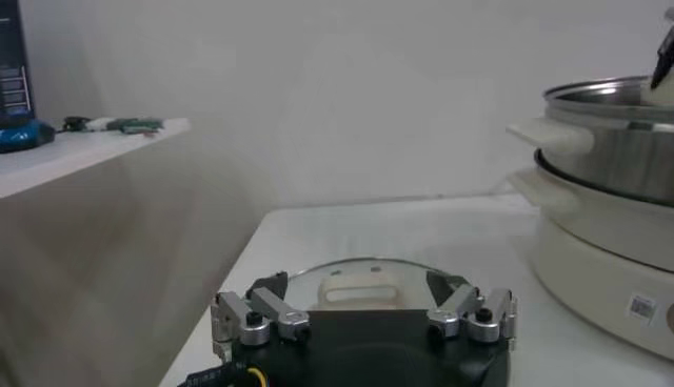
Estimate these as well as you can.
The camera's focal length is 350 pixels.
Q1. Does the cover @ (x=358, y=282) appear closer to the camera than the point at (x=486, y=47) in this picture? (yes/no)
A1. yes

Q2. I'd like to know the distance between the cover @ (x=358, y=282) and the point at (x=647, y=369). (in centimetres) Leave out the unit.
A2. 25.8

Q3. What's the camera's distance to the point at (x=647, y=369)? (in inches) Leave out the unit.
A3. 11.7

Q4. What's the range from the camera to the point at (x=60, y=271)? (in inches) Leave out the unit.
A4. 32.6

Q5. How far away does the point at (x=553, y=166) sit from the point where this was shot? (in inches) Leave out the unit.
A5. 14.0

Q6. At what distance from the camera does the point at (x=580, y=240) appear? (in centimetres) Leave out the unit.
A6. 33.1

